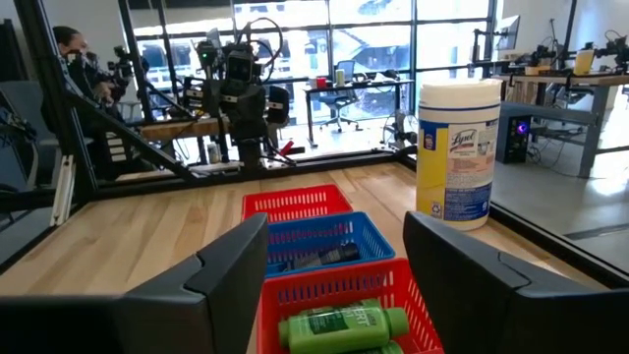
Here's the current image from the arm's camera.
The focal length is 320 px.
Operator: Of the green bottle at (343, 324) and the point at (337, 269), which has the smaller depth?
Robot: green bottle at (343, 324)
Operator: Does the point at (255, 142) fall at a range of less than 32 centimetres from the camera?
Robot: nope
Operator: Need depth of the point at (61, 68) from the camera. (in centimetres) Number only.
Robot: 61.3
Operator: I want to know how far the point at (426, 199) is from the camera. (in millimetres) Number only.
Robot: 485
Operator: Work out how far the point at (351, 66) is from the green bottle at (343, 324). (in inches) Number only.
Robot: 174.0
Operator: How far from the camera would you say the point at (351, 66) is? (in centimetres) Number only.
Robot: 433.8
